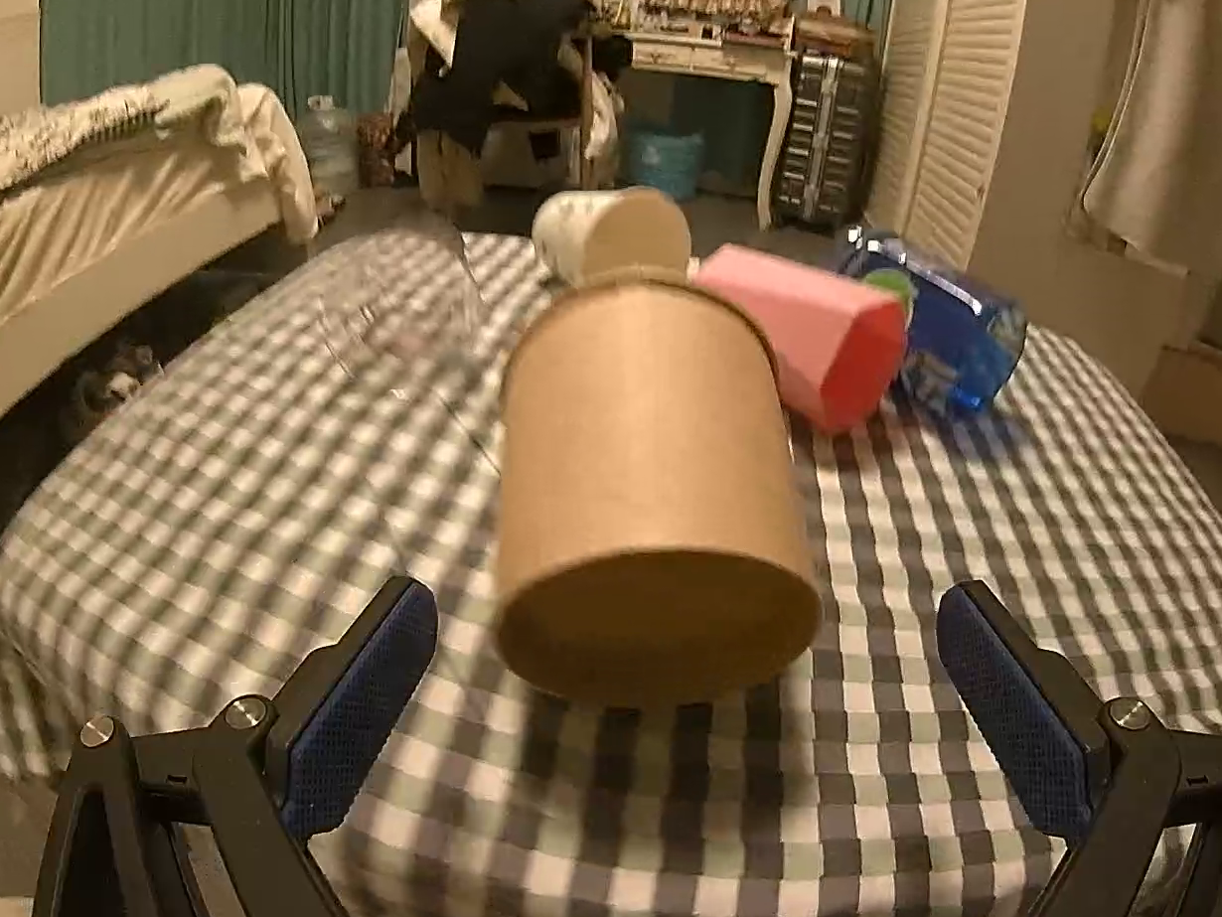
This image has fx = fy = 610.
<question>Of two statements, 'the blue plastic bottle at column 964, row 333 is left of the centre' and 'the blue plastic bottle at column 964, row 333 is right of the centre', which is true, the second or the first?</question>
<answer>the second</answer>
<question>Tap the blue plastic bottle at column 964, row 333 on its left side, camera view. Does the blue plastic bottle at column 964, row 333 end up farther or closer, relative to the brown paper cup at column 655, row 565?</question>
<answer>farther</answer>
